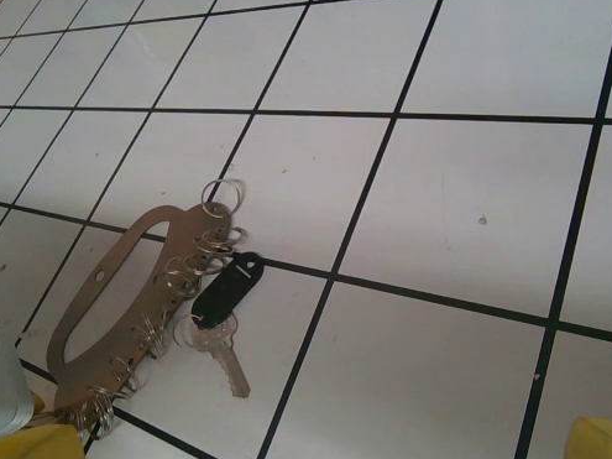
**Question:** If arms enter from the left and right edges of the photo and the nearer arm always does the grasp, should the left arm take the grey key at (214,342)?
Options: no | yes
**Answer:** yes

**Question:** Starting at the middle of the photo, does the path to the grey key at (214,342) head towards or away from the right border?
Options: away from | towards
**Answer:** away from

